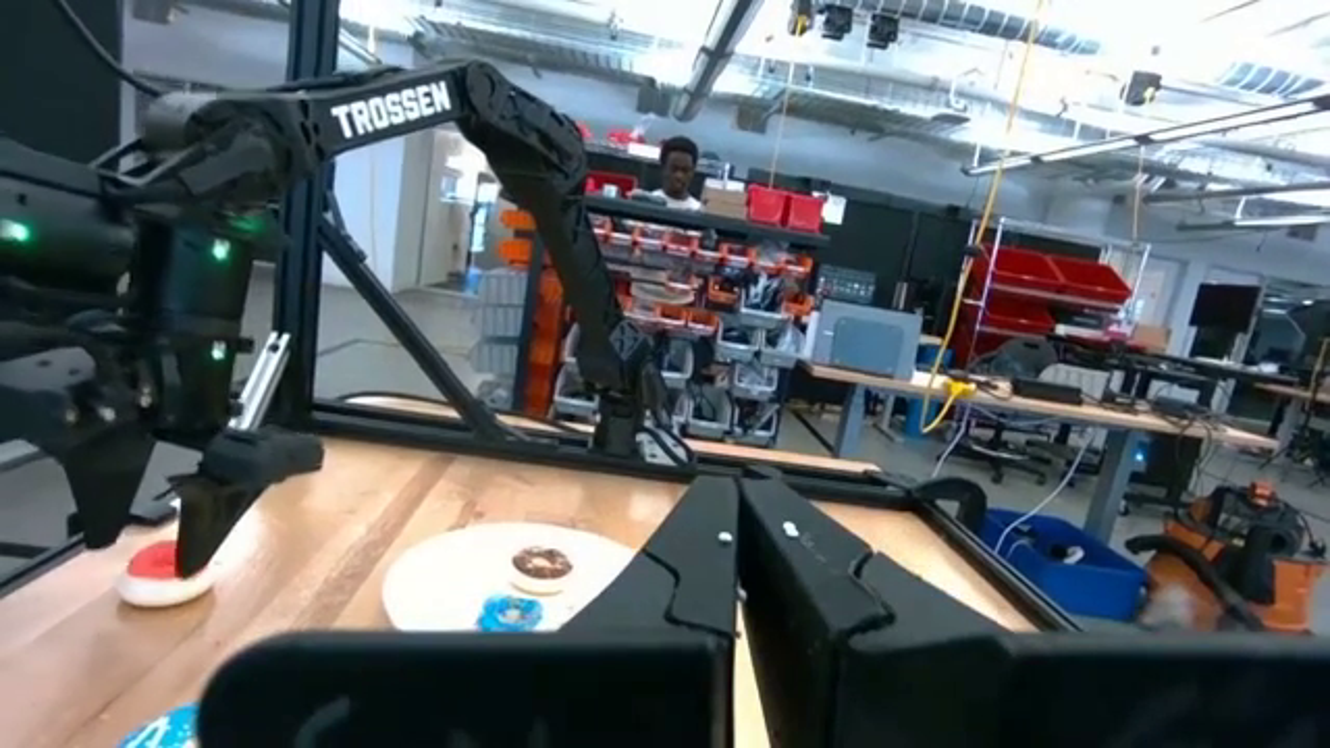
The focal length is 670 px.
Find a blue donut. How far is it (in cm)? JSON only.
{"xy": [510, 613], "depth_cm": 42.3}
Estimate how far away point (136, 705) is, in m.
0.332
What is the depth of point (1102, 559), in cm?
245.2
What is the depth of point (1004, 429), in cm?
378.2
